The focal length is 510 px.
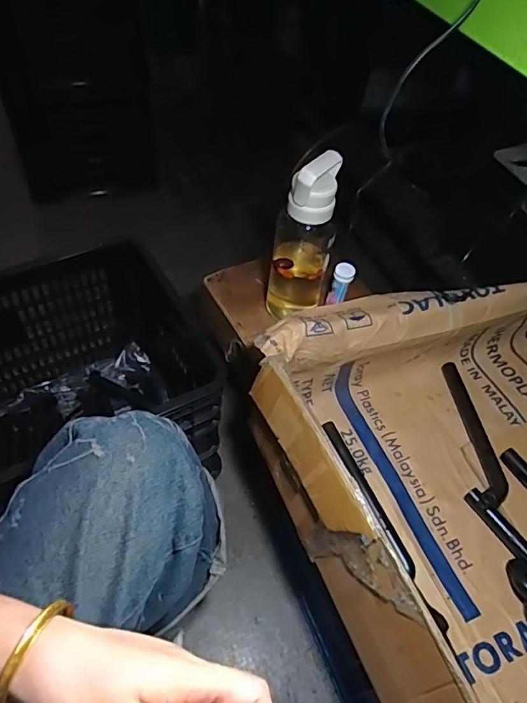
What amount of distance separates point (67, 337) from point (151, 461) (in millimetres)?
554

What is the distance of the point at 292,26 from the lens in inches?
58.38

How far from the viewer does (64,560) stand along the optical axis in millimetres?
432

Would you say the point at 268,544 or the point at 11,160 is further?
the point at 11,160

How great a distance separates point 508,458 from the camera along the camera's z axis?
0.716m

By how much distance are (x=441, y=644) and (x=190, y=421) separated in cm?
41.1

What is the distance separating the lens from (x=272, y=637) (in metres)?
0.786

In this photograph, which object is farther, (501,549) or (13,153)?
(13,153)

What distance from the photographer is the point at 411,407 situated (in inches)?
31.01

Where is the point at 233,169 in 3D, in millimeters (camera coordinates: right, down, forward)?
(-101, -605, 1685)

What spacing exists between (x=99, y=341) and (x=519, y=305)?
29.91 inches

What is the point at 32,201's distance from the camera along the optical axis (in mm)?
1425

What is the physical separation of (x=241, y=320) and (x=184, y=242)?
103.0 cm

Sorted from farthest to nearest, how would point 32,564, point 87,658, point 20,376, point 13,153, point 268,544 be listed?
point 13,153
point 20,376
point 268,544
point 32,564
point 87,658

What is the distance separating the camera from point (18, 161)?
1305mm

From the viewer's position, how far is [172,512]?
49.3 centimetres

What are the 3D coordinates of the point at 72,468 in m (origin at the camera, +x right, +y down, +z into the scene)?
(-0.173, 0.106, 0.459)

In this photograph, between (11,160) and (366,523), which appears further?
(11,160)

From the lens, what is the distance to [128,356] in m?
1.017

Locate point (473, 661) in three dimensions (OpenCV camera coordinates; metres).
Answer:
(0.242, 0.358, 0.584)

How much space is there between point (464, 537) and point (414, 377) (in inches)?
9.77

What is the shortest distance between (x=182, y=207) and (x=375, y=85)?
696 mm

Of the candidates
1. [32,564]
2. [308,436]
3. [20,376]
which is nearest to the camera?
[32,564]
